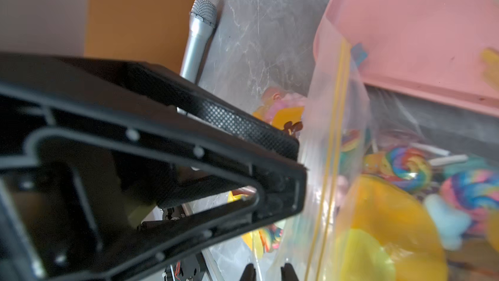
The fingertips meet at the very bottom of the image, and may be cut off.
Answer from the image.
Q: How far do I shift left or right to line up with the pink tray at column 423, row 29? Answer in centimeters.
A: 10.5 right
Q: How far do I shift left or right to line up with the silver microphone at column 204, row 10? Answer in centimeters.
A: 11.8 left
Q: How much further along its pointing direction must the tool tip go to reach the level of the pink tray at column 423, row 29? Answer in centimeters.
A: 9.6
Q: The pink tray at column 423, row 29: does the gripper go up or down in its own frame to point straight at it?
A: up
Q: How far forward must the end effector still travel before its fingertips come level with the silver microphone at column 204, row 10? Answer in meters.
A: 0.370
